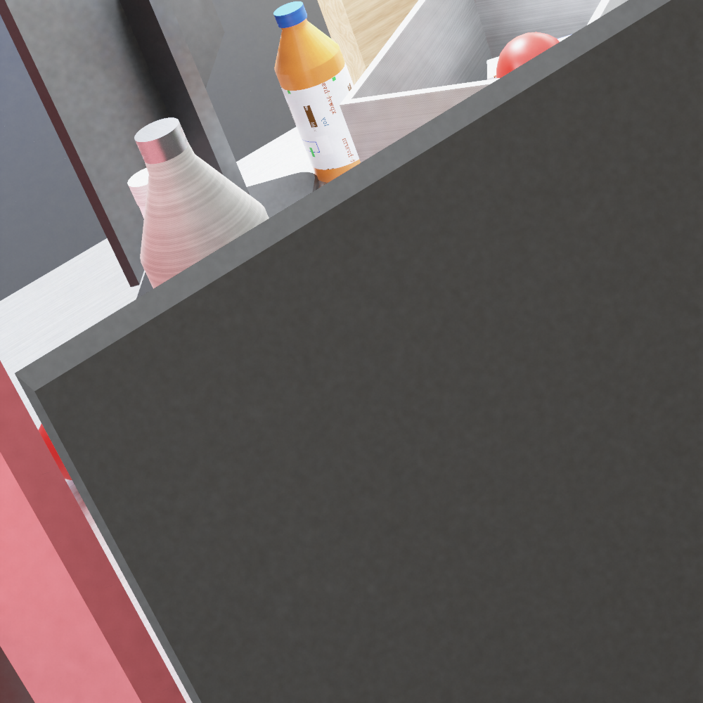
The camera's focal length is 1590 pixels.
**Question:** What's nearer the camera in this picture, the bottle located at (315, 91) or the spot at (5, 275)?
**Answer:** the bottle located at (315, 91)

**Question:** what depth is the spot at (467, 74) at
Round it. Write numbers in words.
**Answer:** one hundred fifty-one centimetres

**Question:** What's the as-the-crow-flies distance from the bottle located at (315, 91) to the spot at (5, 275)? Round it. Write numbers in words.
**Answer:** one hundred ninety-two centimetres

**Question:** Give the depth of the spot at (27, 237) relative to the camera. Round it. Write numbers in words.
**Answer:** three hundred forty-six centimetres

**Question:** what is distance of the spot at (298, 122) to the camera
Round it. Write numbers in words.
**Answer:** one hundred fifty-seven centimetres

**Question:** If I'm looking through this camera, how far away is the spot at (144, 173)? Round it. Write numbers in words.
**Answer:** one hundred sixteen centimetres

